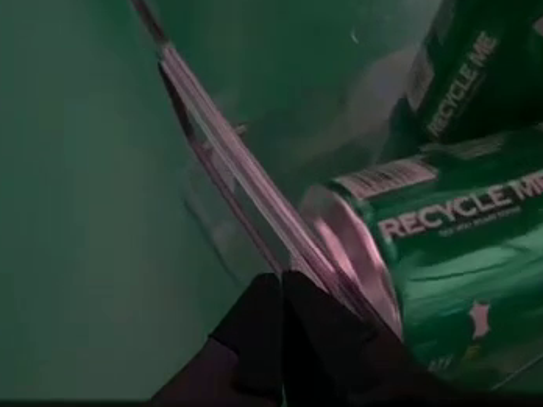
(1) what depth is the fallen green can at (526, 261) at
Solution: Roughly 128 mm.
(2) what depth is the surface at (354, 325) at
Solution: Roughly 80 mm.
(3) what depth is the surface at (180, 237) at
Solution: Roughly 197 mm.
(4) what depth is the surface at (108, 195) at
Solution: Roughly 202 mm.
